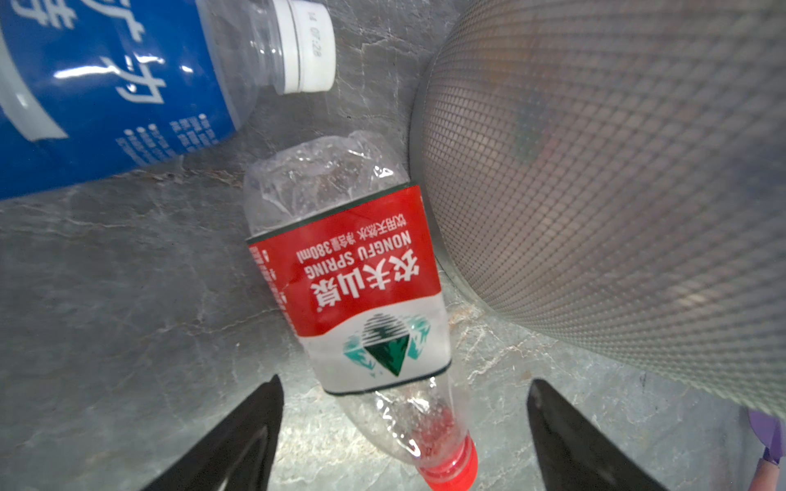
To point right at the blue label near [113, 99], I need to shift 7.9 cm left and 8.6 cm up.
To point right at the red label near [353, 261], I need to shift 1.5 cm left and 3.7 cm up.
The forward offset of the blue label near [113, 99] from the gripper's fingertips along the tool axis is 2.6 cm.
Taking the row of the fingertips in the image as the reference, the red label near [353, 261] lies above it.
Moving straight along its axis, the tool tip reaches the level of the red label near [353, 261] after 2.5 cm.
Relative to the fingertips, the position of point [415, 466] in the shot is lower.
